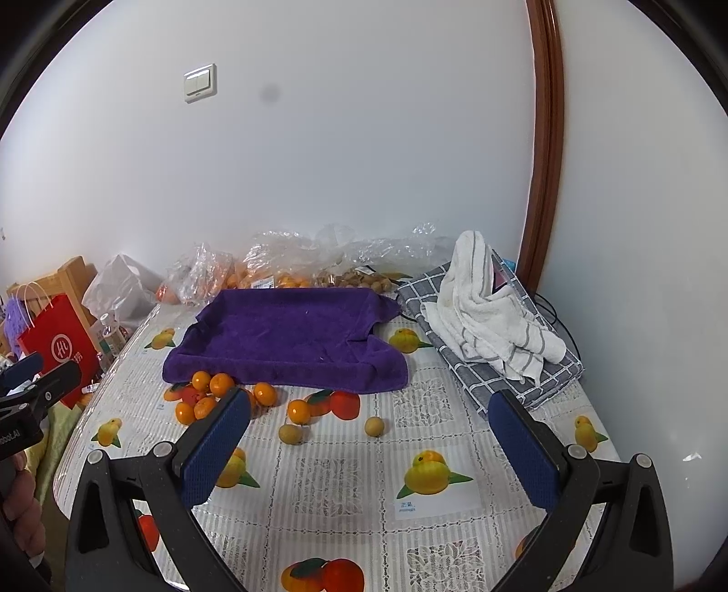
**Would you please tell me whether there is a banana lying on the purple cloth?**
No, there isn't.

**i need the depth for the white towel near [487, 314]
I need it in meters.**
approx. 0.390 m

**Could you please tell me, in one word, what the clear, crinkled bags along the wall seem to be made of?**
Plastic

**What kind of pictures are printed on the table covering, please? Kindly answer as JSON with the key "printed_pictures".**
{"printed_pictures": "fruit"}

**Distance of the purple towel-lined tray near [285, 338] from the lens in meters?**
approx. 0.472 m

